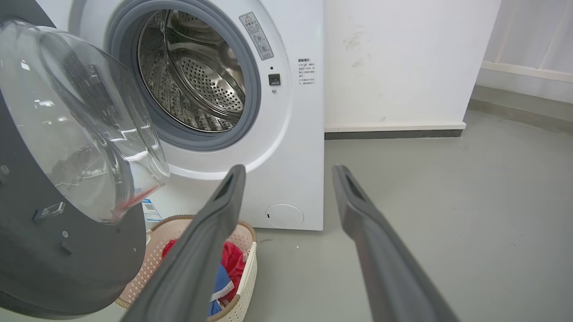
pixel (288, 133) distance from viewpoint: 47.6 cm
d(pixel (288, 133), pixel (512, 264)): 67.8 cm
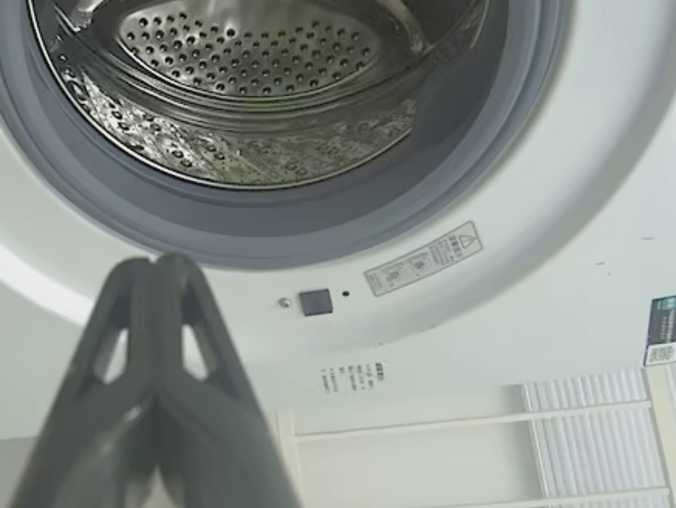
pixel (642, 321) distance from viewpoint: 57.8 cm
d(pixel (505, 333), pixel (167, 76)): 48.6 cm
